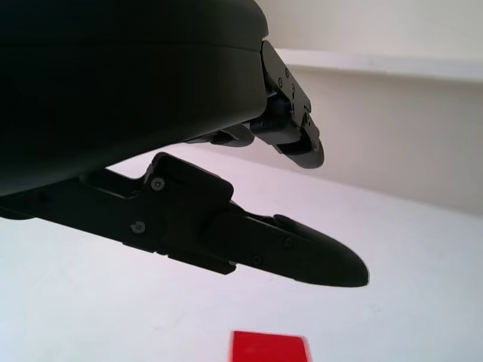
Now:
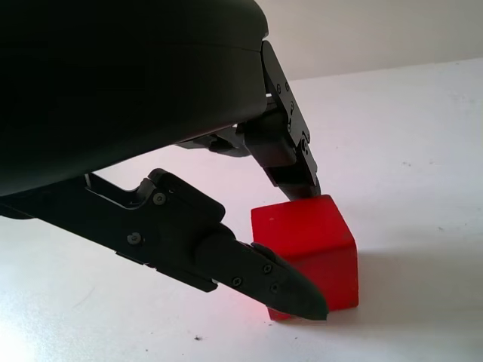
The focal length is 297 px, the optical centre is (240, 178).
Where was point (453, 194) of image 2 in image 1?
[391, 336]
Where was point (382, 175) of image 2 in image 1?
[336, 299]
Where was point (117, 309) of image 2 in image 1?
out of view
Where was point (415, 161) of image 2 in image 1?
[365, 293]
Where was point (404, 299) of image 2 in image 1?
out of view
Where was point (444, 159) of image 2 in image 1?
[389, 298]
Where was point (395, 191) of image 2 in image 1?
[344, 319]
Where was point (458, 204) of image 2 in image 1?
[394, 348]
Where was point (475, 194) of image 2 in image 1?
[409, 342]
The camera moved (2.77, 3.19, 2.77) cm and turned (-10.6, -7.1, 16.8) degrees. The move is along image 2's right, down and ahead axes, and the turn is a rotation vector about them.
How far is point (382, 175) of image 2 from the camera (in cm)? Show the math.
Same point in image 1: (336, 299)
Lens distortion: small
Without the rotation = (336, 299) rotated by (10.6, 7.1, -16.8) degrees = (396, 207)
Disparity in y = 207 - 175 = 32 px
Pixels from centre = 207 - 178 = 29 px
Depth = (focal length * move down - pixels from centre * move ahead) / disparity = (297 * 3.19 - 29 * 2.77) / 32 = (947.43 - 80.33) / 32 = 867.1 / 32 = 27.1 cm
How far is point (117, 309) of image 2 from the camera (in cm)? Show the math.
Same point in image 1: out of view, so can't triangulate
Estimated depth ~ 20.0 cm
